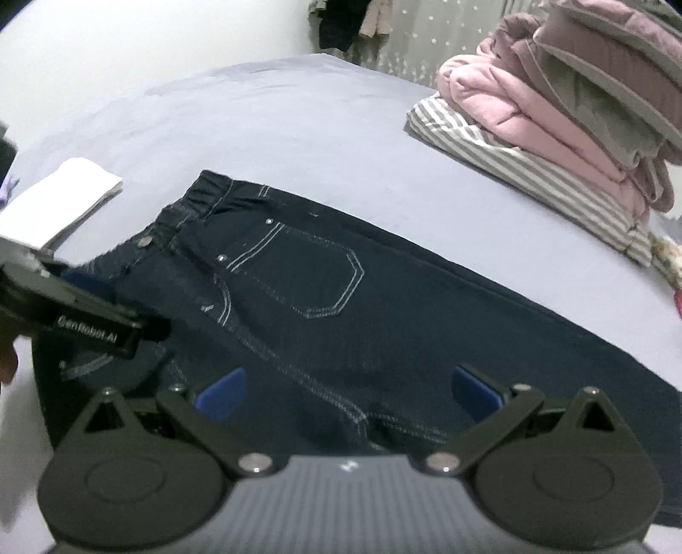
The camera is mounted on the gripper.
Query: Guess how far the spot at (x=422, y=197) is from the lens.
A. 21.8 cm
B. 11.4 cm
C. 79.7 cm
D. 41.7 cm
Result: D. 41.7 cm
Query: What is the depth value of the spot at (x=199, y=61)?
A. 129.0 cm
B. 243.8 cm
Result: A. 129.0 cm
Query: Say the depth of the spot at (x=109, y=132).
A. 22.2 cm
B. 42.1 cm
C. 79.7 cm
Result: B. 42.1 cm
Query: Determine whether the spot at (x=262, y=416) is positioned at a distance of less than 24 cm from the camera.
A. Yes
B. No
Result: A. Yes
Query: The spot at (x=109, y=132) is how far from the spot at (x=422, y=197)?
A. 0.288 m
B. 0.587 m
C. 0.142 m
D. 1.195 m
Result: B. 0.587 m
